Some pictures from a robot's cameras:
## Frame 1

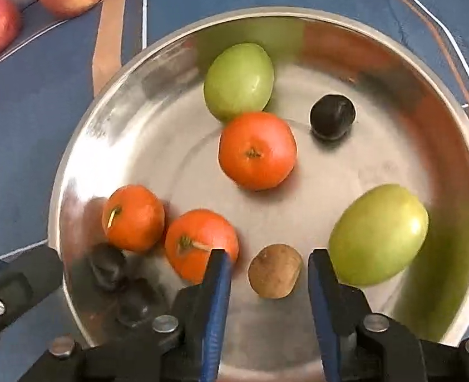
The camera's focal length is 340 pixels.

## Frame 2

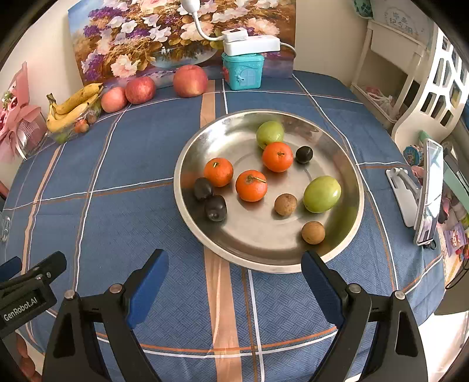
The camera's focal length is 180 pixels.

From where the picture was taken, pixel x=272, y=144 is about 218 millimeters away.
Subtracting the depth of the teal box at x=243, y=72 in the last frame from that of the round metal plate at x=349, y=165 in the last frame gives -102 millimeters.
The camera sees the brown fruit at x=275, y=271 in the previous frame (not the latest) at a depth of 124 millimeters.
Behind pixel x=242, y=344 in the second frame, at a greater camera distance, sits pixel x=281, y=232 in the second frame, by 58 millimeters.
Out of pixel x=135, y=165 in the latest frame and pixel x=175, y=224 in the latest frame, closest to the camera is pixel x=175, y=224 in the latest frame.
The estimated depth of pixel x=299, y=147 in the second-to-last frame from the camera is 191 millimeters.
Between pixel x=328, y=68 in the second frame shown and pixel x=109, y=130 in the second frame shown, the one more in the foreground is pixel x=109, y=130 in the second frame shown.
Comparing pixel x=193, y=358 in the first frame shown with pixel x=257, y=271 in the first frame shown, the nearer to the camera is pixel x=193, y=358 in the first frame shown.
